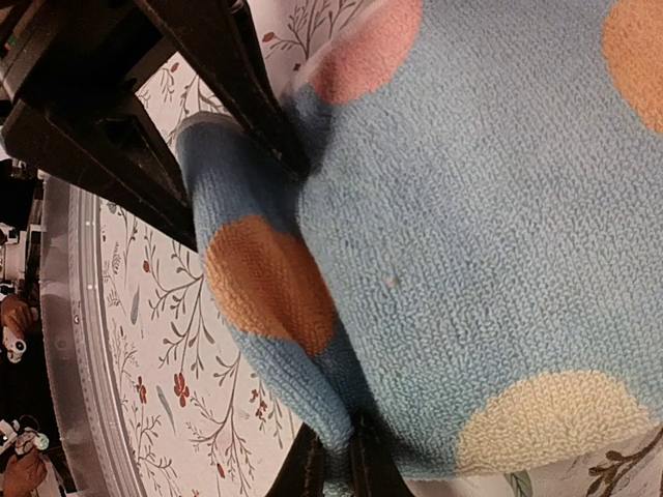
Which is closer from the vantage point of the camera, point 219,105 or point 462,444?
point 462,444

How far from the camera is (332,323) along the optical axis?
93 mm

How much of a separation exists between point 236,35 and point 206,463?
7.33 inches

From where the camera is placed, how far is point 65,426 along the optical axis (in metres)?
0.436

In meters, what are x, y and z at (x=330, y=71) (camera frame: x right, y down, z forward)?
(-0.001, -0.053, 0.098)

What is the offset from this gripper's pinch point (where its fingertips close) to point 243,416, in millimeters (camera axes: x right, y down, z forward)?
(-39, 19, 40)

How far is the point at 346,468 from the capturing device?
0.073 metres

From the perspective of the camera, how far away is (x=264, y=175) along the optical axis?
0.107 m

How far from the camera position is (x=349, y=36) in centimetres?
9.5

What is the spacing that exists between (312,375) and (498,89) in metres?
0.080

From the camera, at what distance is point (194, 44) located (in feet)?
0.237

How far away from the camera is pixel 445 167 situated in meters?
0.076

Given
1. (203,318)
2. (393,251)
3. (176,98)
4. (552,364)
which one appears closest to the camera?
(552,364)

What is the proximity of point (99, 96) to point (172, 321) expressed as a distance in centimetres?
11.9

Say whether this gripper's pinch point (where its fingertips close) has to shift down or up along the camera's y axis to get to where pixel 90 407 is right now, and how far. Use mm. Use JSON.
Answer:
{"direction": "down", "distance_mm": 120}

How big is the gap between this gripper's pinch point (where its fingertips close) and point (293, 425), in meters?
0.031

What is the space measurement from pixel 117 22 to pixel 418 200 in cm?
9.8

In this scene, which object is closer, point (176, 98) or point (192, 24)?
point (192, 24)

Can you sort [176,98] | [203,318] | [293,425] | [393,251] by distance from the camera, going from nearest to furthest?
[393,251] < [293,425] < [203,318] < [176,98]

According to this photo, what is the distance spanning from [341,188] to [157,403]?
18.2cm

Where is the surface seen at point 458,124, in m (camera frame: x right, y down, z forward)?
(0.029, -0.028, 0.074)

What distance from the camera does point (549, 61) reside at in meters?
0.060

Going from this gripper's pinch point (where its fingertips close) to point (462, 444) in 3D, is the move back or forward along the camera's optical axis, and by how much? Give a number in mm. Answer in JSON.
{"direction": "back", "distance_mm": 28}

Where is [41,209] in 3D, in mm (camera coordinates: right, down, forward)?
(-697, -87, 644)

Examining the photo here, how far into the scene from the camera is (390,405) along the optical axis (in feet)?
0.252

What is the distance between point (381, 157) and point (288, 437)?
10.3 cm

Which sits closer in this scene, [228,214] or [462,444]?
[462,444]
